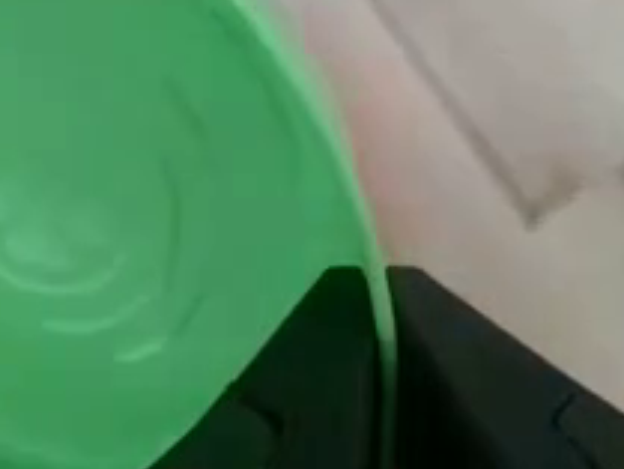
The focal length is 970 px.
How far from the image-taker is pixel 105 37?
131mm

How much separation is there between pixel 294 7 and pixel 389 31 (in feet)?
0.111

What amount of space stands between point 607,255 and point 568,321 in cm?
1.9

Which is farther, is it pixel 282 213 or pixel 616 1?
pixel 616 1

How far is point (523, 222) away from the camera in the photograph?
255 mm

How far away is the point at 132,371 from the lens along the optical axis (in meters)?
0.145

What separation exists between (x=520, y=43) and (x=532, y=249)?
0.189 feet

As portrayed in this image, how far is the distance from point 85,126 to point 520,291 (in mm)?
146

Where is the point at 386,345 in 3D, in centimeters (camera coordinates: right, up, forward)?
(0.7, -1.0, 9.1)

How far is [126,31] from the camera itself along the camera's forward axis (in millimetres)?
130

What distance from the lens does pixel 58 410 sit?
5.85 inches

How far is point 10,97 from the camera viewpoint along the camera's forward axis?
13.9 centimetres

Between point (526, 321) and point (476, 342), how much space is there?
0.170 m

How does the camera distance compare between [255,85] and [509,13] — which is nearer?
[255,85]

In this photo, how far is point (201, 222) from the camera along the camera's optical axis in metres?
0.137

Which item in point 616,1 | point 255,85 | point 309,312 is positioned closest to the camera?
point 309,312

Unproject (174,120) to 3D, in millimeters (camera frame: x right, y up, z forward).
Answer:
(-19, 16, 133)

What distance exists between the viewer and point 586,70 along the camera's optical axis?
0.256 meters

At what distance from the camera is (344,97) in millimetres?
284

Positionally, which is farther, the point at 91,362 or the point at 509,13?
the point at 509,13

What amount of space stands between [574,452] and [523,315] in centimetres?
18.8

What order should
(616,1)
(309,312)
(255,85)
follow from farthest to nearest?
(616,1) > (255,85) > (309,312)

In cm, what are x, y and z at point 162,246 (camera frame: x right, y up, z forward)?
(-2.1, -0.2, 14.0)
